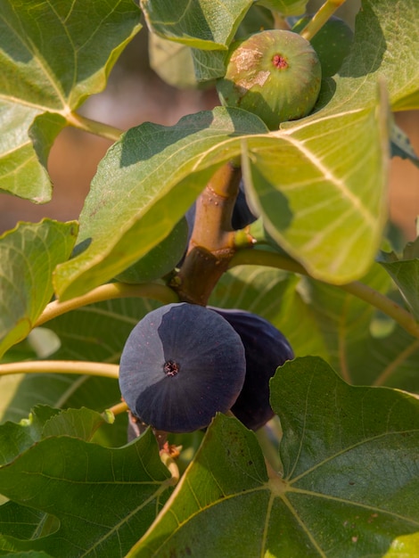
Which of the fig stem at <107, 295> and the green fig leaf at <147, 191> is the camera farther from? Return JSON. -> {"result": "fig stem"}
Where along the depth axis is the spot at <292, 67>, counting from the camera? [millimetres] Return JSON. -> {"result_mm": 421}
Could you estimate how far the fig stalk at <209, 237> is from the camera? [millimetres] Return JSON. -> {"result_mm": 460}
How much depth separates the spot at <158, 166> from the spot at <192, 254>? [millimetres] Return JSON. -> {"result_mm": 77}
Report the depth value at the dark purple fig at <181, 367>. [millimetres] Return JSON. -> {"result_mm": 406}
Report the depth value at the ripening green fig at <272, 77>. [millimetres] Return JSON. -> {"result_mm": 420}
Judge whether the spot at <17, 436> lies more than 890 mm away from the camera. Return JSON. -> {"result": false}
